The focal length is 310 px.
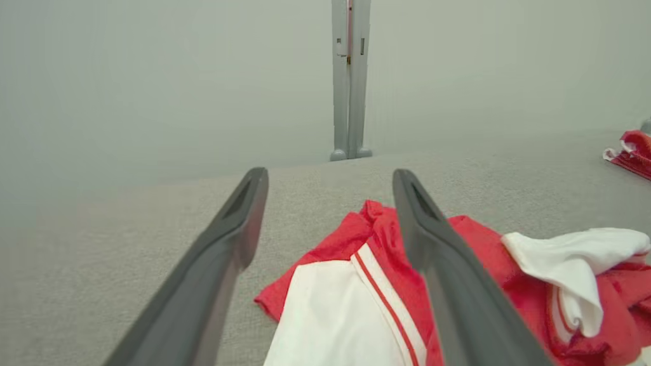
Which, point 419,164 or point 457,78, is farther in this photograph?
point 457,78

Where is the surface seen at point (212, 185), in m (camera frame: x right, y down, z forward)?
(-0.148, 0.003, 0.404)

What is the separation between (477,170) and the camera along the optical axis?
41.7cm

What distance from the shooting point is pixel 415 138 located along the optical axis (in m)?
0.795

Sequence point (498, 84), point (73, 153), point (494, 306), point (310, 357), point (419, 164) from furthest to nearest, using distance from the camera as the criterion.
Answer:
point (498, 84) > point (73, 153) > point (419, 164) > point (310, 357) > point (494, 306)

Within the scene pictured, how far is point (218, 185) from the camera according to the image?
15.90 inches

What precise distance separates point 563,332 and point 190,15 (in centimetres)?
67.4

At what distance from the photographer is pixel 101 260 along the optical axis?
0.960ft

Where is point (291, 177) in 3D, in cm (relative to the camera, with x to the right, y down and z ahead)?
(-4.5, -0.8, 41.8)

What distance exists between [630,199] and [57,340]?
0.579 metres

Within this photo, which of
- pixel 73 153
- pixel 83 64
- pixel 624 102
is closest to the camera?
pixel 83 64

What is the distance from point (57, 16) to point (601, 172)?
2.969 feet

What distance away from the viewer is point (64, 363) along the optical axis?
0.211 metres

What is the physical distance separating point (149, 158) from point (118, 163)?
0.222 feet

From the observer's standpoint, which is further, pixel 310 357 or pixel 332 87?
pixel 332 87

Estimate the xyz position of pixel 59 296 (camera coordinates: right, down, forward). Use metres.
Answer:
(-0.228, 0.098, 0.259)

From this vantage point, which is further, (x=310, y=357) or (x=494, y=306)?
(x=310, y=357)

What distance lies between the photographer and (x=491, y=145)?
0.497m

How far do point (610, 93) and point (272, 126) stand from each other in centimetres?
95.4

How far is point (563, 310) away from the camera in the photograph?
19.2 centimetres

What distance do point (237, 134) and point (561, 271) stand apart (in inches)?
24.53

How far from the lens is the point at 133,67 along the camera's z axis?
578mm

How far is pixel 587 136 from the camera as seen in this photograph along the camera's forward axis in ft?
1.731
